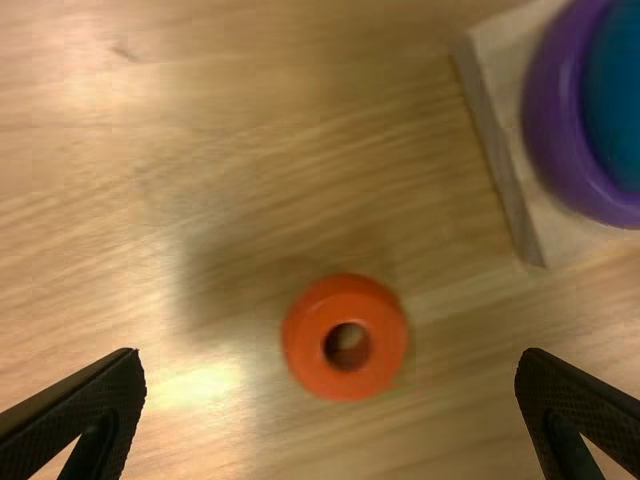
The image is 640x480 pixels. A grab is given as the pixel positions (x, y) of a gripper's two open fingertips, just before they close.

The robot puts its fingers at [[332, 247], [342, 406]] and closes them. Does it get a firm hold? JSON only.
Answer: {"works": true}

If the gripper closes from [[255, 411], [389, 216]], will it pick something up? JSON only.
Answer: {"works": true}

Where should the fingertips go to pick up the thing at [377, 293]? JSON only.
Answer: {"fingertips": [[257, 363], [426, 291]]}

